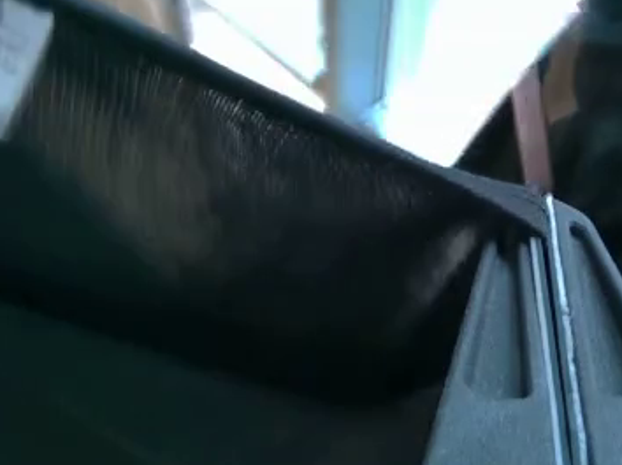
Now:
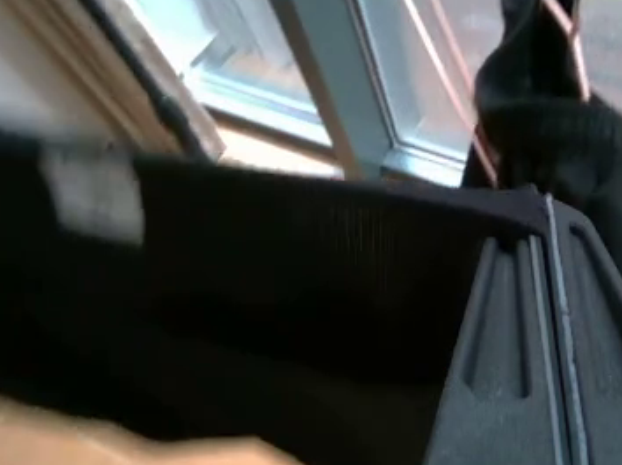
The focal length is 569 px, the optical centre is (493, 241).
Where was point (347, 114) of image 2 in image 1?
[349, 51]
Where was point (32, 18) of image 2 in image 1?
out of view
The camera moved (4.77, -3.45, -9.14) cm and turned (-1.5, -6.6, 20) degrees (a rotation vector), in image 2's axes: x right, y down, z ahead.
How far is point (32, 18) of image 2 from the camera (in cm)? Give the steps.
Match in image 1: out of view, so can't triangulate
Depth ≈ 105.7 cm
